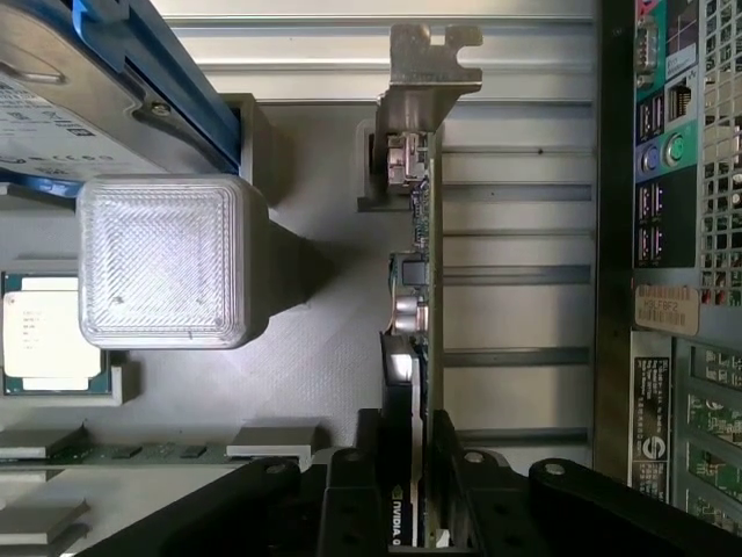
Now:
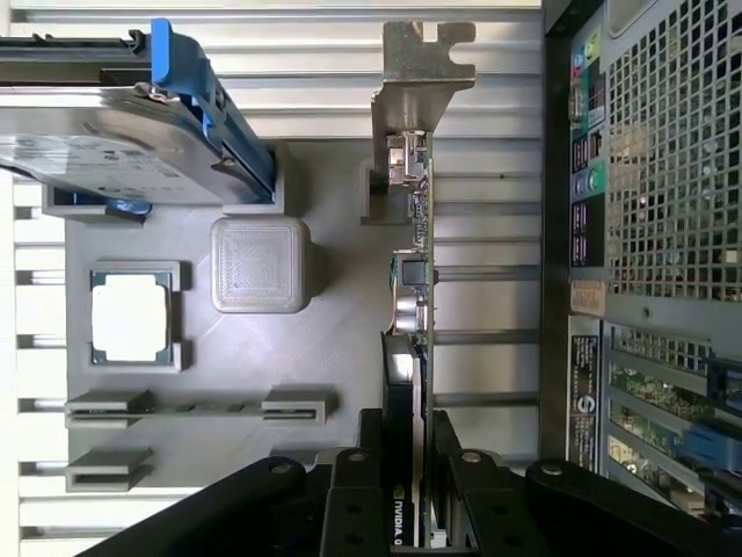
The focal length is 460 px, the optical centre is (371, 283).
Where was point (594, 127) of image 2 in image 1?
[675, 77]
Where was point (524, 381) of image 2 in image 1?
[571, 414]
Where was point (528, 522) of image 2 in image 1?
on the gripper
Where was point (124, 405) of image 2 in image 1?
[42, 452]
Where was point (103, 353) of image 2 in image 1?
[19, 381]
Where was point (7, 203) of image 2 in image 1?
out of view
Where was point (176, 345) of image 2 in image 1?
[116, 368]
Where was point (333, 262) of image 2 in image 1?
[324, 260]
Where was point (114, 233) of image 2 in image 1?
[36, 224]
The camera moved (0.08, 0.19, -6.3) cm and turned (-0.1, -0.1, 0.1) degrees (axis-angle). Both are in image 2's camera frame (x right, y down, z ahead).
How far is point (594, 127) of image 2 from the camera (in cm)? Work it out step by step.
Same point in image 1: (675, 77)
Lens distortion: small
Corrected for the turn = (675, 77) rotated by (0.1, 0.1, -0.1) degrees = (676, 75)
Parallax in x = 676 - 594 = 82 px
Pixels from centre = 676 - 371 = 305 px
Depth = (focal length × move right - pixels from centre × move ahead) / parallax = (460 × 0.08 - 305 × (-6.3)) / 82 = (36.8 - (-1921.5)) / 82 = 1958.3 / 82 = 23.9 cm
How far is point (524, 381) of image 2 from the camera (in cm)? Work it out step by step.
Same point in image 1: (571, 414)
Lens distortion: small
Corrected for the turn = (571, 414) rotated by (0.1, 0.1, -0.1) degrees = (572, 413)
Parallax in x = 572 - 524 = 48 px
Pixels from centre = 572 - 371 = 201 px
Depth = (focal length × move right - pixels from centre × move ahead) / parallax = (460 × 0.08 - 201 × (-6.3)) / 48 = (36.8 - (-1266.3)) / 48 = 1303.1 / 48 = 27.1 cm
